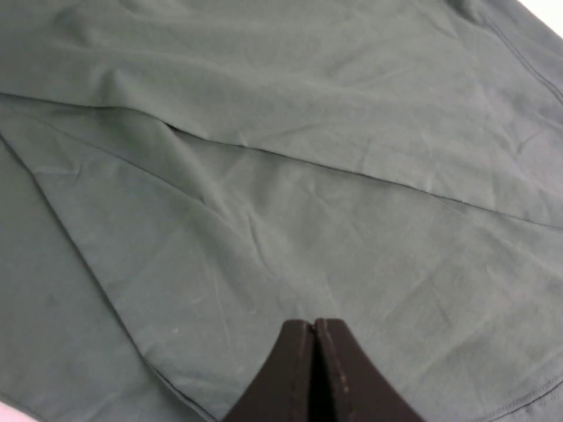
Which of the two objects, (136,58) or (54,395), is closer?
(54,395)

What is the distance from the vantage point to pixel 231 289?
31.6 cm

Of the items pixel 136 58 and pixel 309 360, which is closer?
pixel 309 360

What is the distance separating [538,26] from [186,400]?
40.3cm

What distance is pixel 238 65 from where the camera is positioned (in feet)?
1.282

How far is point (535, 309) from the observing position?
331 millimetres

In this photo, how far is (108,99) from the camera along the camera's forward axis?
36.6 cm

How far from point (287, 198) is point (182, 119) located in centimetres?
9.2

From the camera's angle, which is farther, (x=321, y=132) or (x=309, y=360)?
(x=321, y=132)

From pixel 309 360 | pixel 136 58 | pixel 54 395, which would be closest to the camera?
pixel 309 360

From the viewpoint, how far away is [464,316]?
32.4 cm

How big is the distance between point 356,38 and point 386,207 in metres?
0.145

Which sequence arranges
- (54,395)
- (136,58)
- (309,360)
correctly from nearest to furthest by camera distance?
1. (309,360)
2. (54,395)
3. (136,58)

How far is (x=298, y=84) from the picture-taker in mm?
387

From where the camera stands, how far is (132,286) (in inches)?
12.20

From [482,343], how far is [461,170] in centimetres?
12.1

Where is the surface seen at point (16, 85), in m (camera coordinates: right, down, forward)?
(-0.177, -0.084, 0.366)

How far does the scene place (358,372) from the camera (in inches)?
3.50

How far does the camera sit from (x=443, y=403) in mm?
299

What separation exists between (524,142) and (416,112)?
0.275 feet

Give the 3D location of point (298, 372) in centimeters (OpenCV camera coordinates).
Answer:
(0.3, 2.7, 8.9)

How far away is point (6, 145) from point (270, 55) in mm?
189

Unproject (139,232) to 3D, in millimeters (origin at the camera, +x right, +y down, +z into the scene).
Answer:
(-86, 13, 326)
